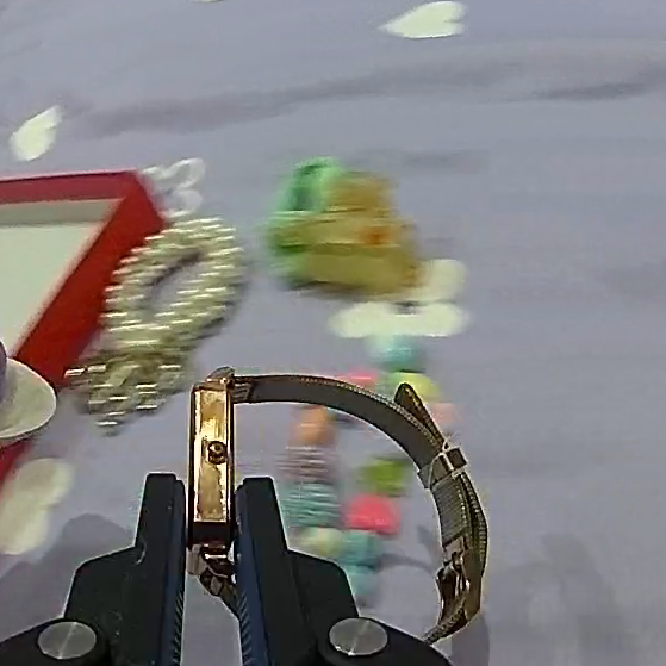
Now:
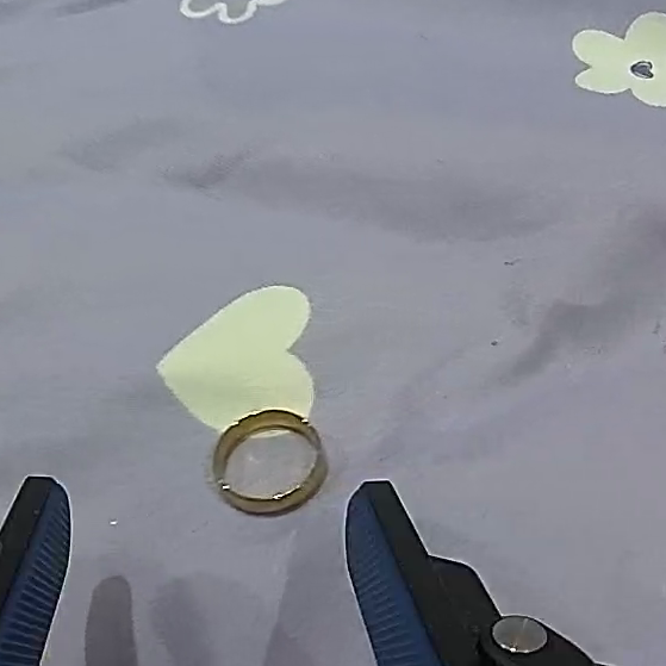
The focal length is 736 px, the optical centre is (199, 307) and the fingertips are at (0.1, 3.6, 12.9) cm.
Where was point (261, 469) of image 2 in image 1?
out of view
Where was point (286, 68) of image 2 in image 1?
out of view
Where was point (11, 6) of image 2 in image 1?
[471, 76]
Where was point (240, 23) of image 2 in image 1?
out of view
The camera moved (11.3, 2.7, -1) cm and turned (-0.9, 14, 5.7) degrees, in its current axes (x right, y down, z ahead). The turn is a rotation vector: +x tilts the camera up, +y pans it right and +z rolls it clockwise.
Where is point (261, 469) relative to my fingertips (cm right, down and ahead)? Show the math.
Match in image 1: out of view, so can't triangulate
Estimated depth ≈ 15.1 cm
Right of the camera = (x - centre x) * depth / focal length = (261 - 199) * 15.1 / 736 = 1.3 cm
Down from the camera = (y - centre y) * depth / focal length = (469 - 307) * 15.1 / 736 = 3.3 cm
Offset = (right, down, depth) - fingertips = (1.3, 3.3, 15.1) - (0.1, 3.6, 12.9) = (1.2, -0.3, 2.2) cm
Between the fingers? no
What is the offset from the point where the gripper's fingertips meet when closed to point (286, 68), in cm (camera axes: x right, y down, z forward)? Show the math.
Match in image 1: out of view, so can't triangulate
Estimated depth ≈ 22.1 cm
Right of the camera ≈ 2.7 cm
Down from the camera ≈ -7.5 cm
Offset = (right, down, depth) - fingertips = (2.7, -7.5, 22.1) - (0.1, 3.6, 12.9) = (2.6, -11.1, 9.2) cm
Between the fingers? no
